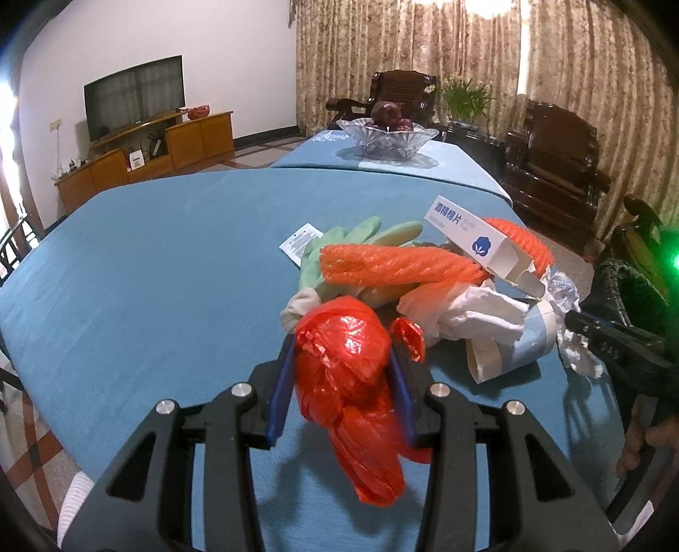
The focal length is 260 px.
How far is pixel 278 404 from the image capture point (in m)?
0.07

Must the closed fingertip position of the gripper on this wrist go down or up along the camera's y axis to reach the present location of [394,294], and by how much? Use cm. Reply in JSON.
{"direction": "up", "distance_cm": 2.2}

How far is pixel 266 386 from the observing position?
7.9 cm

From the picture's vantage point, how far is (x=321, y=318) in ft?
0.36

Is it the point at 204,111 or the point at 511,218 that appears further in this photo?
the point at 204,111

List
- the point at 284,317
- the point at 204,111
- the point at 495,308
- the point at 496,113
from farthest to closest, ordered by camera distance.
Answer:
the point at 204,111, the point at 496,113, the point at 284,317, the point at 495,308

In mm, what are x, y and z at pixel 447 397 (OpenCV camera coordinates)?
(33, 37, 70)

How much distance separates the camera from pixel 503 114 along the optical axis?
1739 mm

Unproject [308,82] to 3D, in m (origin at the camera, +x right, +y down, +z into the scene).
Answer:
(-0.473, -2.838, 2.975)

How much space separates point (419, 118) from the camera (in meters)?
2.02

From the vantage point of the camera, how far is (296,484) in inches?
4.67

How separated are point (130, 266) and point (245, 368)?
0.26 m

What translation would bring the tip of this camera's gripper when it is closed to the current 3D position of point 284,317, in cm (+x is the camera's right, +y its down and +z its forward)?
(-4.2, -0.6, 5.7)

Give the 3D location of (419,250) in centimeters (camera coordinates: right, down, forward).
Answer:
(5.4, -1.9, 17.2)

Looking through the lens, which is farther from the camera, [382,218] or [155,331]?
[382,218]

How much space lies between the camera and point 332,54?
8.202 feet

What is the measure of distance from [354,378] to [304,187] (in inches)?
16.36

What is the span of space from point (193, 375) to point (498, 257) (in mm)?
249

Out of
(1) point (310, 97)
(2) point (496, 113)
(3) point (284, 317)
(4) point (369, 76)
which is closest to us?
(3) point (284, 317)

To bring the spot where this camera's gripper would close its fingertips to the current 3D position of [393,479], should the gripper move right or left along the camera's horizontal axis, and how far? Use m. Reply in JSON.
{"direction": "right", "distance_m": 0.022}

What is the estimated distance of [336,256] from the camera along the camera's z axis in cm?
16.4

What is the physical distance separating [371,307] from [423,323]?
0.05 meters

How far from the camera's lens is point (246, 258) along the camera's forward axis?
289mm

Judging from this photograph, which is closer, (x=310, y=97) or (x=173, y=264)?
(x=173, y=264)

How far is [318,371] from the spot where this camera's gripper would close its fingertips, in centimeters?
3.2

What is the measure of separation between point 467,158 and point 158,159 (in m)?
2.77

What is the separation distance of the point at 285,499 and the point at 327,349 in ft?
0.35
